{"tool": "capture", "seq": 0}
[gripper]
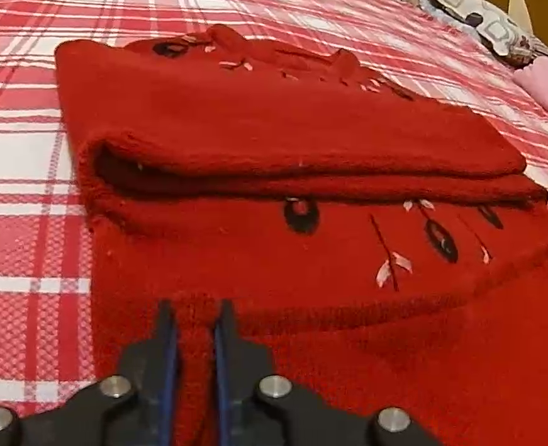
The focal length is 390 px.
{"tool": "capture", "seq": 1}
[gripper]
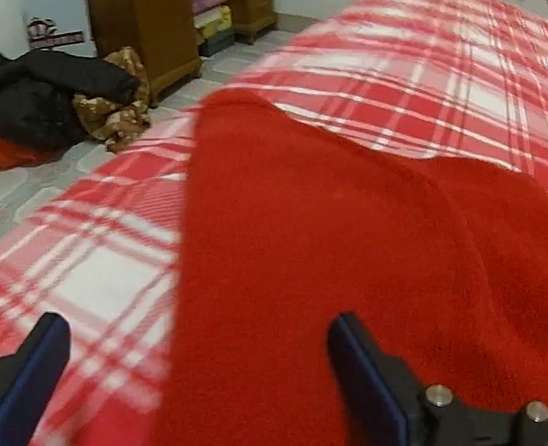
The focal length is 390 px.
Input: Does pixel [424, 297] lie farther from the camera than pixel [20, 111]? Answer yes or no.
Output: no
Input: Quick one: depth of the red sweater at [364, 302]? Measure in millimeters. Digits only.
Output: 140
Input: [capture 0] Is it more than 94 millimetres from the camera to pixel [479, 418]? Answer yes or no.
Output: yes
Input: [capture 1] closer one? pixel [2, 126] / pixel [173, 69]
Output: pixel [2, 126]
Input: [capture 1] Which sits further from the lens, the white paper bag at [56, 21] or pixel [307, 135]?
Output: white paper bag at [56, 21]
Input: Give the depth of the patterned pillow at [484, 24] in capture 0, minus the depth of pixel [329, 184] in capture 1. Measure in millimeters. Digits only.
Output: 815
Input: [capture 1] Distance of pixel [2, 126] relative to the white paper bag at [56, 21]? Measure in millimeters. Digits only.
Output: 559
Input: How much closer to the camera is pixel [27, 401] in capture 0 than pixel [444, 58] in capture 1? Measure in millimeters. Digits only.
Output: 316
